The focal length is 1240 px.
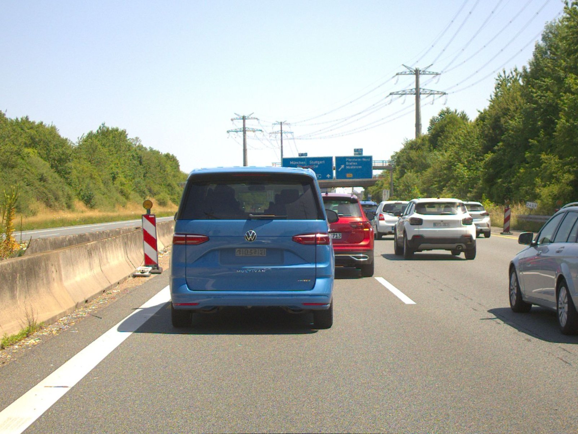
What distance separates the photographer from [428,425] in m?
8.33

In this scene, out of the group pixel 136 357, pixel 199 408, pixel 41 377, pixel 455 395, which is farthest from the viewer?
pixel 136 357

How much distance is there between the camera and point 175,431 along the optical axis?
804cm

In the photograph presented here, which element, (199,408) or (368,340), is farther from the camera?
(368,340)

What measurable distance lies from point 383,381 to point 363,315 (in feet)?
18.8

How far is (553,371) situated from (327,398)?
2.53 metres

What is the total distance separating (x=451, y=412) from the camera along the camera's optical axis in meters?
8.82

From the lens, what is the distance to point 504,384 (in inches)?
401

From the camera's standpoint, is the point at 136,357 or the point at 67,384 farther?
the point at 136,357

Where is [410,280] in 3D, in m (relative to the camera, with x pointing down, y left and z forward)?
(1.18, -2.26, 23.01)

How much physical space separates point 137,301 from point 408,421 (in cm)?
1025

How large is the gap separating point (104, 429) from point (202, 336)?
17.8ft

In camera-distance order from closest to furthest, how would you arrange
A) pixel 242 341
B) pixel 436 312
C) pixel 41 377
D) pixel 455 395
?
pixel 455 395 → pixel 41 377 → pixel 242 341 → pixel 436 312

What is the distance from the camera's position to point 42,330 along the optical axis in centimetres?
1352

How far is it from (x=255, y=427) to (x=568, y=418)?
85.3 inches

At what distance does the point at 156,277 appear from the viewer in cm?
2340

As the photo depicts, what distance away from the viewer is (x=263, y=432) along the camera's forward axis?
8105mm

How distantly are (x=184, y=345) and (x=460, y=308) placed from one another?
17.7 ft

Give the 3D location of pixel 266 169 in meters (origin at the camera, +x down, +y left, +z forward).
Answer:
(-0.55, 0.26, 14.23)

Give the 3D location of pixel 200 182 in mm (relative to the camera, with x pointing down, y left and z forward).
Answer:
(-381, 995, 13940)

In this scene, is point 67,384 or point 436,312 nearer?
point 67,384

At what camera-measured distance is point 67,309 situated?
15.4 metres

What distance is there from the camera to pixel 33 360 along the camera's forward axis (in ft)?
37.6
